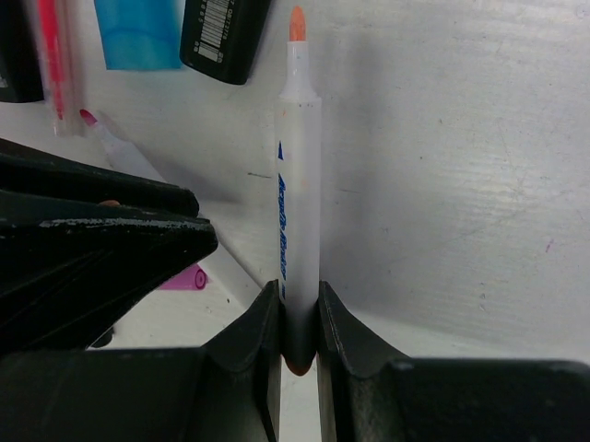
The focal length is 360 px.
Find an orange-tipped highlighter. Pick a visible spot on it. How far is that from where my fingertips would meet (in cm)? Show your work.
Where the fingertips would meet: at (298, 270), depth: about 14.9 cm
Orange-tipped highlighter: at (298, 110), depth: about 8.9 cm
Forward = object depth - fingertip depth = 8.9 - 14.9 = -6.0 cm
Right of the fingertips: about 0.0 cm
Down from the fingertips: about -4.6 cm
Total distance = sqrt(forward^2 + right^2 + down^2) = sqrt((-6.0)^2 + 0.0^2 + (-4.6)^2) = 7.6 cm
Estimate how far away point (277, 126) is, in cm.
9.4
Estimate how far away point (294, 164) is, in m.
0.094
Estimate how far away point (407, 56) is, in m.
0.109
